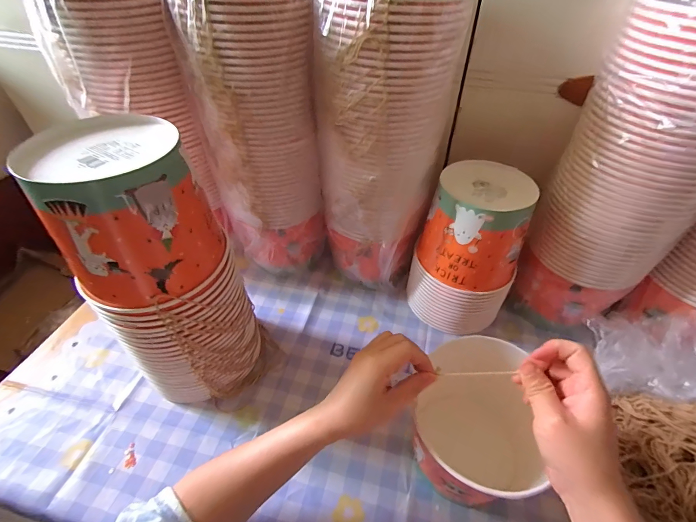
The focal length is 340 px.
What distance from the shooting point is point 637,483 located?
39.4cm

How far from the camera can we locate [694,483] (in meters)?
0.365

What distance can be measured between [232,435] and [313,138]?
0.420m

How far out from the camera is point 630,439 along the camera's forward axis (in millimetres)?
425

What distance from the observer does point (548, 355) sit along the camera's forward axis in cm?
27.4

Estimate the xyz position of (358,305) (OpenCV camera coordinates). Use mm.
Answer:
(20, 81, 620)

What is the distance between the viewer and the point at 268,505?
15.45 inches

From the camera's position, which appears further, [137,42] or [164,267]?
[137,42]

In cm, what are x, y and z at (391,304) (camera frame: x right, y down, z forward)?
(8.0, 8.1, 62.5)

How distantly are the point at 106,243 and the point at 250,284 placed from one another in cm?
36.2

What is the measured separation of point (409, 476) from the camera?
0.419 m

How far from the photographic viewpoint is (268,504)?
0.393m

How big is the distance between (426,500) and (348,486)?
3.76 inches

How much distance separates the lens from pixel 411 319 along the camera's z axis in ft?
1.972

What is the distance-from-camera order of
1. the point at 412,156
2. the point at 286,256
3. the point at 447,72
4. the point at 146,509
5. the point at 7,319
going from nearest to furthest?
1. the point at 146,509
2. the point at 447,72
3. the point at 412,156
4. the point at 286,256
5. the point at 7,319

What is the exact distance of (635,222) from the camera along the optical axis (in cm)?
38.9

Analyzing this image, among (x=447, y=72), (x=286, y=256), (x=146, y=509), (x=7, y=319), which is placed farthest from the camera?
(x=7, y=319)

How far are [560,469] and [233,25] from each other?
50.8 centimetres

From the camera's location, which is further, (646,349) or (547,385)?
(646,349)

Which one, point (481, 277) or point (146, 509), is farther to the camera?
point (481, 277)

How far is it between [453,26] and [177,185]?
31.7cm

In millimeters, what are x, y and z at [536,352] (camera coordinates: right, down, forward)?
(156, 76, 277)

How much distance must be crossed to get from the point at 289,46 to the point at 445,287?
0.383 m
